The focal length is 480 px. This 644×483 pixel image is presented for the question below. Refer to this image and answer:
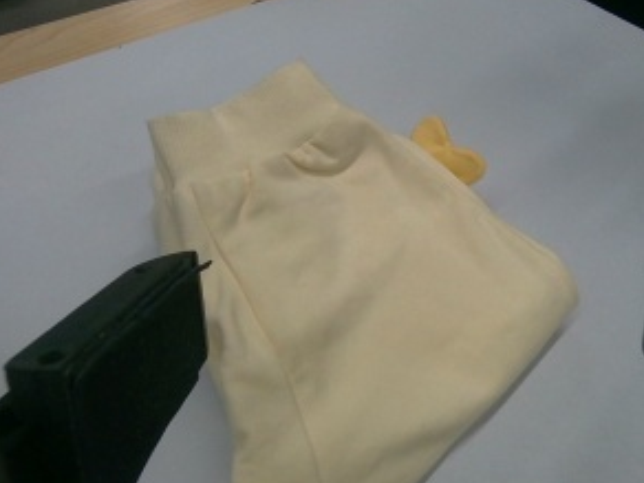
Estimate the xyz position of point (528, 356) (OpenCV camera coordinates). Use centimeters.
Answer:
(9.3, 5.2, 20.6)

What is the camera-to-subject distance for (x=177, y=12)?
0.430 meters

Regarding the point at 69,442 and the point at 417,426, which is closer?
the point at 69,442

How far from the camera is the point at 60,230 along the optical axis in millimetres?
269

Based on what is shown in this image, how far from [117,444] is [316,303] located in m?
0.136

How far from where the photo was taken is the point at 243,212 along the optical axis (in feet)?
0.696

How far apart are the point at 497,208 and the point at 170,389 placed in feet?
0.808

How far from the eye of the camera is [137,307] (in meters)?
0.074

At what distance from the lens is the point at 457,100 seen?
34.5cm

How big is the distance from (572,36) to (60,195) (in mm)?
422

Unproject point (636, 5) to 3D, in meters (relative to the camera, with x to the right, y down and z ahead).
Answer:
(0.334, -0.252, 0.472)

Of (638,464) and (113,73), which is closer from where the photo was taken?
(638,464)

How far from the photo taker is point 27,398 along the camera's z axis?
2.37 inches

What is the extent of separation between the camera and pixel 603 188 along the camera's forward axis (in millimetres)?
296

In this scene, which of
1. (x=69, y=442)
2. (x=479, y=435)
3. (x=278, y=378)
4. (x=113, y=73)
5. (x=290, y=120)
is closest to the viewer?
(x=69, y=442)

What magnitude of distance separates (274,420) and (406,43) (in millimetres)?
325

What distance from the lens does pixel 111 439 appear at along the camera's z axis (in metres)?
0.066

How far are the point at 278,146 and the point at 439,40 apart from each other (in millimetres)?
237

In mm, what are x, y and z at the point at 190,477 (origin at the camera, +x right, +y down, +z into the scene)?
(-51, 94, 196)

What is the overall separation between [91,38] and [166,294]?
1.317 ft

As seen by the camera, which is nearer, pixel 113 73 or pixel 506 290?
pixel 506 290

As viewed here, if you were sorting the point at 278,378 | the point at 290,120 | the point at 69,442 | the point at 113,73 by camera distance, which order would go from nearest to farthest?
1. the point at 69,442
2. the point at 278,378
3. the point at 290,120
4. the point at 113,73

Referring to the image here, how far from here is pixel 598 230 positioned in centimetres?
27.5
